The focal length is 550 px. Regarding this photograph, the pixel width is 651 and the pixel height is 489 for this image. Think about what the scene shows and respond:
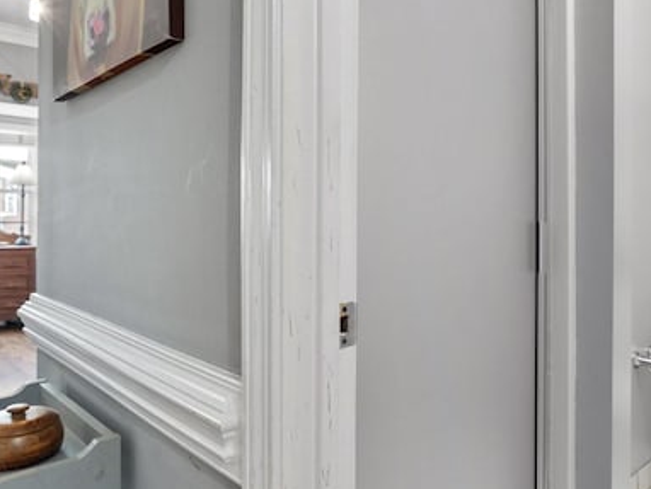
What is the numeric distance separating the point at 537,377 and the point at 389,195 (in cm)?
71

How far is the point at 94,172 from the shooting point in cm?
130

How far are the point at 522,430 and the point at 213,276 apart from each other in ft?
2.97

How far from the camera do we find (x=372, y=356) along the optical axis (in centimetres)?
99

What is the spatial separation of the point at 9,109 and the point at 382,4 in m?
5.73

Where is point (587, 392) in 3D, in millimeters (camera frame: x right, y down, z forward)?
(643, 361, 1369)

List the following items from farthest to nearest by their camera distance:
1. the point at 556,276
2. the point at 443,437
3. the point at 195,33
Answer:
the point at 556,276
the point at 443,437
the point at 195,33

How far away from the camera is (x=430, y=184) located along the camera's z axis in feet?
3.58

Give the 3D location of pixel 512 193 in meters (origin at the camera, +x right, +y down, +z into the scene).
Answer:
(0.45, -0.12, 1.31)

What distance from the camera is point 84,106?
1.36m

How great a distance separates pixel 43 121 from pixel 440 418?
140 cm

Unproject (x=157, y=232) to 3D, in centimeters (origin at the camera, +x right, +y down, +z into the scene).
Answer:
(-30, -2, 102)

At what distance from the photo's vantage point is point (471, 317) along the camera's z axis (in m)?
1.19

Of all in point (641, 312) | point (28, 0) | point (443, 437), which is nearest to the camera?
point (443, 437)

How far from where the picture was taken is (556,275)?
1.36m

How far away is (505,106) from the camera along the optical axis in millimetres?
1281

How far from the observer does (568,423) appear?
136cm

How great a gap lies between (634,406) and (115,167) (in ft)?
6.90

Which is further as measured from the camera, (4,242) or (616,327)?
(4,242)

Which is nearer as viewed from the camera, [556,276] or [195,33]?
[195,33]

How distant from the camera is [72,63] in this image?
4.43 ft

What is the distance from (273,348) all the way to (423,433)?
0.50m

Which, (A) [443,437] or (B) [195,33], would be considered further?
(A) [443,437]
